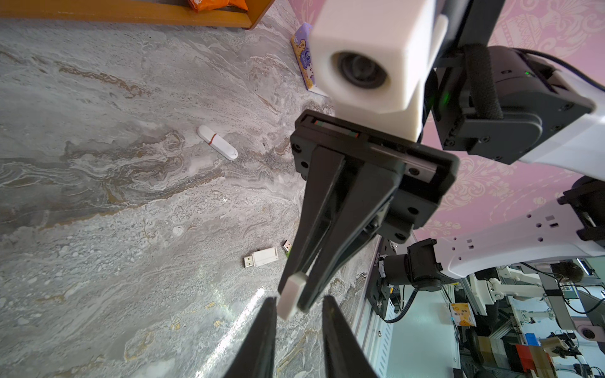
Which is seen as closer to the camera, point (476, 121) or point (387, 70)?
point (387, 70)

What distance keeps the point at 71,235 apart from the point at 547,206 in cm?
54.9

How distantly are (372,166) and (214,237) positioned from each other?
20.8 cm

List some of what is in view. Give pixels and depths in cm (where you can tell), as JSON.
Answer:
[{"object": "bare plug", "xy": [262, 257], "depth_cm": 28.5}, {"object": "red band", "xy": [214, 138]}]

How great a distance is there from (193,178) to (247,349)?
0.743ft

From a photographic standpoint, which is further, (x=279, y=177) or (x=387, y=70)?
(x=279, y=177)

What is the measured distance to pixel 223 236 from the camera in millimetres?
260

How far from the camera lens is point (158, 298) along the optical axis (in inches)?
7.78

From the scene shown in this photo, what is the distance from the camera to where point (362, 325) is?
40.8cm

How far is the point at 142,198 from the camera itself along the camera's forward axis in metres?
0.212

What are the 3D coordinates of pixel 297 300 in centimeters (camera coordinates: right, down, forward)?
(-0.1, 5.3, 10.4)

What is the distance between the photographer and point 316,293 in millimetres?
106

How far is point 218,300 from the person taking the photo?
0.235 m

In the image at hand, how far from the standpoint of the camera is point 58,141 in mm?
180

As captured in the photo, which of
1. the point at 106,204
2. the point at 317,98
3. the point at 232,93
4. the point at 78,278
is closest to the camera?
the point at 78,278

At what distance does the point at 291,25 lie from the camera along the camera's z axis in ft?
1.852

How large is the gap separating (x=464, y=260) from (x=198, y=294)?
42.2 cm

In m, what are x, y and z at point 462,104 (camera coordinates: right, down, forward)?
(0.120, -0.057, 0.157)
